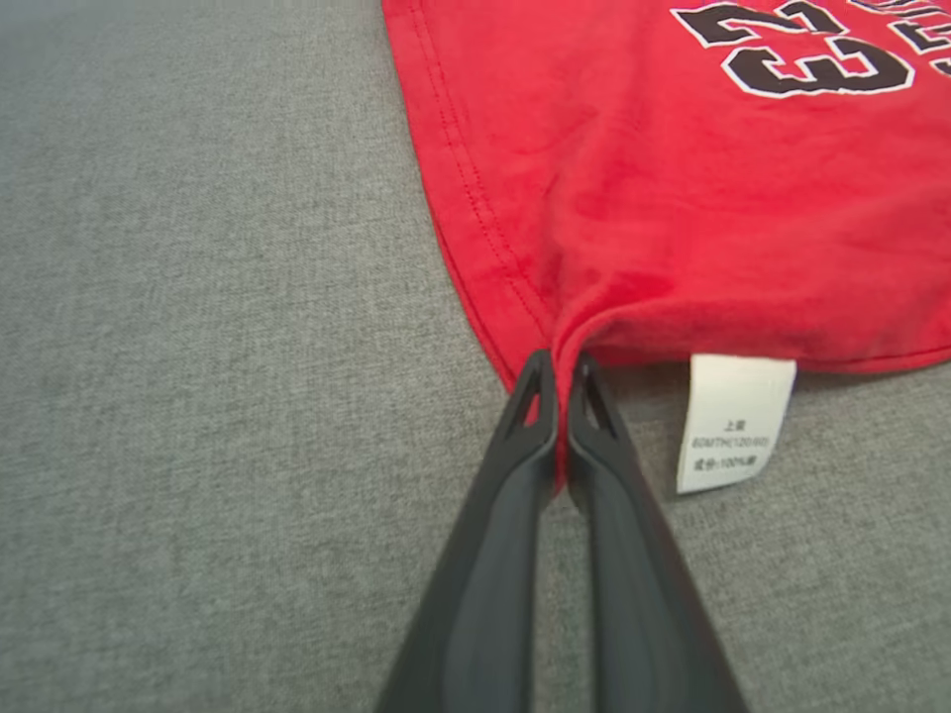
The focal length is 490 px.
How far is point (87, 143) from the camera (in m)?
0.177
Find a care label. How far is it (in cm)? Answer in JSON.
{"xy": [734, 421], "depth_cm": 11.5}
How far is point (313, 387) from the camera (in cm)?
12.2
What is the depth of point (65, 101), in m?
0.196
